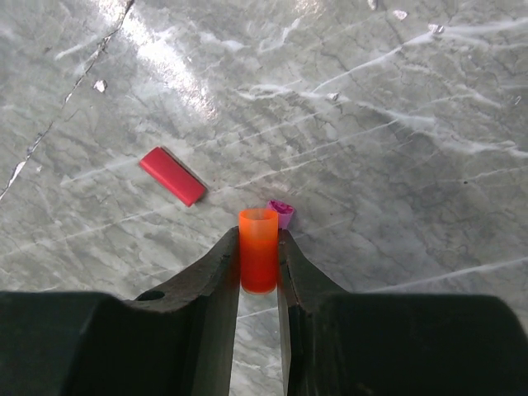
[request] depth from camera for the pink cap seen at (282, 212)
(Unit: centimetres)
[reply] 14.8
[request] Tell me how far into the scene the red cap seen at (172, 176) sits, measured from the camera. (Unit: centimetres)
[reply] 15.0
[request] Determine the physical width of the red cap seen at (172, 176). (Unit: centimetres)
[reply] 1.2
[request] How long is the red cap seen at (172, 176) from one end to the other (centimetres)?
[reply] 3.1
[request] Checking: how far is the orange cap seen at (258, 247) from my camera right now (centimetres)?
[reply] 13.3
